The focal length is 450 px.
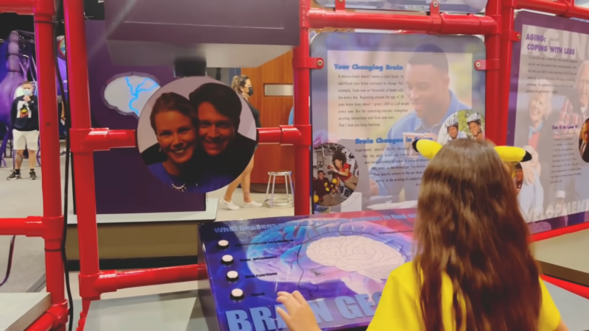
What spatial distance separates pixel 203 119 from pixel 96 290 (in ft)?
1.65

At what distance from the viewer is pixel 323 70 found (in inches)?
57.1

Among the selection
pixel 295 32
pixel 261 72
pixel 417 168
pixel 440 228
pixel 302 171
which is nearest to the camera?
pixel 440 228

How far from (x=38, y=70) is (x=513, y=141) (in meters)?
1.61

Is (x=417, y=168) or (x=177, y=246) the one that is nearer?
(x=417, y=168)

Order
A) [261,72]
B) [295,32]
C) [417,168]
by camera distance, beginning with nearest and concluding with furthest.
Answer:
[295,32]
[417,168]
[261,72]

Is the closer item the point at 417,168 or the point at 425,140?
the point at 425,140

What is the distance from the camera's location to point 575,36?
6.22 ft

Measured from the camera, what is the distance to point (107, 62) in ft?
8.94

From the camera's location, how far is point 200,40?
92 centimetres

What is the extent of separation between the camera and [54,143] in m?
1.11

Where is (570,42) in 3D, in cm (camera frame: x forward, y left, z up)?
(189, -115, 51)

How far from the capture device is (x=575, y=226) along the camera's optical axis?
197 centimetres

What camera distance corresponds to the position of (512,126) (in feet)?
5.68

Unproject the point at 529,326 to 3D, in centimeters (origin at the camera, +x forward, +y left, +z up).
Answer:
(75, -39, -27)

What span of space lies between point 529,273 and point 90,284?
38.4 inches

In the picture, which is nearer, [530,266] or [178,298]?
[530,266]

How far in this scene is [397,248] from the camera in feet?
3.41

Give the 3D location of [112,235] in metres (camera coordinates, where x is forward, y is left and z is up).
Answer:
(2.77, 1.12, -0.43)

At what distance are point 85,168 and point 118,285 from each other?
0.30 m

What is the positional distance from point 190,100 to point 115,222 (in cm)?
189

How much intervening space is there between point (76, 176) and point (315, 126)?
2.35 ft

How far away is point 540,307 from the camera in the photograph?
799 millimetres
